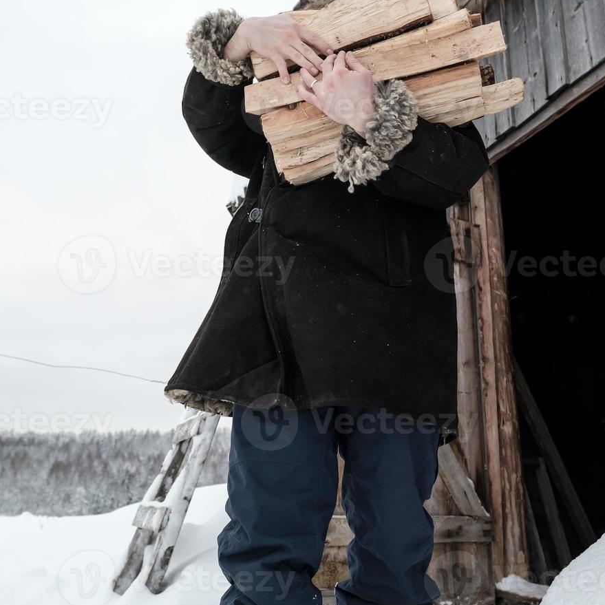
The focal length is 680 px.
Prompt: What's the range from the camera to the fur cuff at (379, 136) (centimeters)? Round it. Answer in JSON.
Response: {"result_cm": 106}

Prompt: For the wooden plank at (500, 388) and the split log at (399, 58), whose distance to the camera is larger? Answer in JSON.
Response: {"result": "wooden plank"}

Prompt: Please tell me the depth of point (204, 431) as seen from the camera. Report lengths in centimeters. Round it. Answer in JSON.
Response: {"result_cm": 290}

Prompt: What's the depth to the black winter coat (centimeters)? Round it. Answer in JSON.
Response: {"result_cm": 113}

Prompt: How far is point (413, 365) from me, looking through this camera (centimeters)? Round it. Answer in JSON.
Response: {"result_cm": 111}

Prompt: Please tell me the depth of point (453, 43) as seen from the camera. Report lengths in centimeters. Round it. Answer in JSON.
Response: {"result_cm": 111}

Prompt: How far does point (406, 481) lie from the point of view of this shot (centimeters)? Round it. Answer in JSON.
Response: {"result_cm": 114}

